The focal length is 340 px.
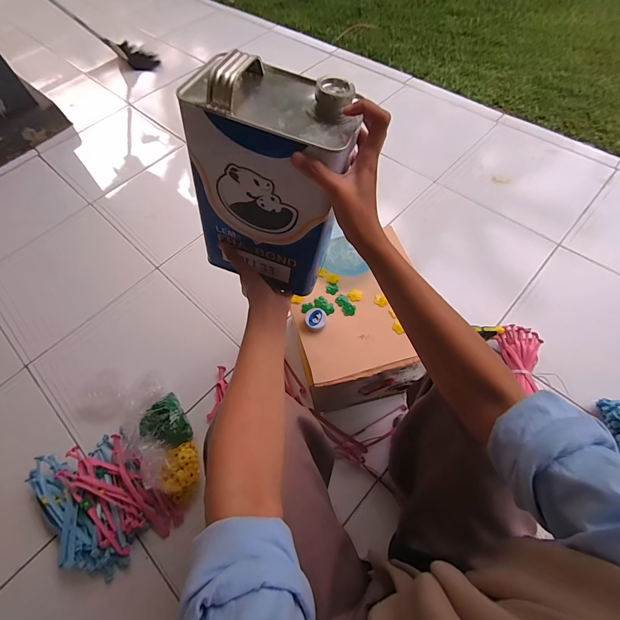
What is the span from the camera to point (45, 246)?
1027mm

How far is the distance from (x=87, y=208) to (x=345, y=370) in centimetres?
103.6

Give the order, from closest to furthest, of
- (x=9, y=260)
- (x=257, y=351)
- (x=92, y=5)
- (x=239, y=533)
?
(x=239, y=533)
(x=257, y=351)
(x=9, y=260)
(x=92, y=5)

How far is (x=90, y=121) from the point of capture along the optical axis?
1361 millimetres

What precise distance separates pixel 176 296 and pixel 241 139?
2.175 ft

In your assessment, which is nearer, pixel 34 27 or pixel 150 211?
pixel 150 211

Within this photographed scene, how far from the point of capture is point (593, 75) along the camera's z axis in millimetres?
1580

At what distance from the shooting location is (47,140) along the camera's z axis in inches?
48.32

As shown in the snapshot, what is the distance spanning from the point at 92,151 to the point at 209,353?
1.152 meters

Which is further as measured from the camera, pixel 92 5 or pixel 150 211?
pixel 92 5

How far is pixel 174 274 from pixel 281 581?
86.2cm

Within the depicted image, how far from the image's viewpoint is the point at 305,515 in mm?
370

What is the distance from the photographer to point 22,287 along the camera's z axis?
37.15 inches

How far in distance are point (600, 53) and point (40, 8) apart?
109.41 inches

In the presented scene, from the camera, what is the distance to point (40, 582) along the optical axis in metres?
0.597

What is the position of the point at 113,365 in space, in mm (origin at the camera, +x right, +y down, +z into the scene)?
(-457, 128, 791)

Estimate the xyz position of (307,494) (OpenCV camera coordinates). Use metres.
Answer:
(-0.003, 0.208, 0.382)

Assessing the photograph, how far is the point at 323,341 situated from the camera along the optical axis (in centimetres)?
57.0

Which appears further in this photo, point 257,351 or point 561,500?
point 257,351

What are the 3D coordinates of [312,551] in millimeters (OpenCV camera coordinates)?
(3, 256, 361)

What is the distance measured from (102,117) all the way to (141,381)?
1.227 metres

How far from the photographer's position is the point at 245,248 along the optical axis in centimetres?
45.4

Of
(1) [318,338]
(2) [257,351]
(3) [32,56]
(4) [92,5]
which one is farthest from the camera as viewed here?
(4) [92,5]
